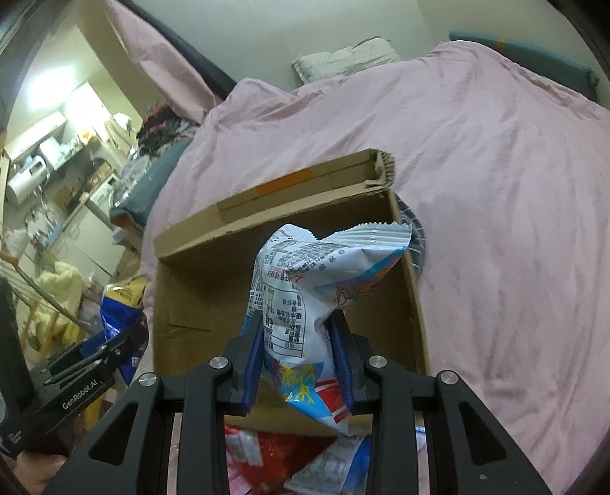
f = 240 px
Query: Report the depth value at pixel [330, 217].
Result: Maybe 21.5 cm.
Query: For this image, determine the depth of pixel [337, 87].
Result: Around 83.0 cm.
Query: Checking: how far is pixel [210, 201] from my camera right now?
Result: Close to 56.2 cm.
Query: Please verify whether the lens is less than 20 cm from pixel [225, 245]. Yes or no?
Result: no
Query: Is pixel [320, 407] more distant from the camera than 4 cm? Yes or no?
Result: yes
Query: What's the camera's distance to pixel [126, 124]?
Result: The camera is 208.7 cm from pixel [126, 124].
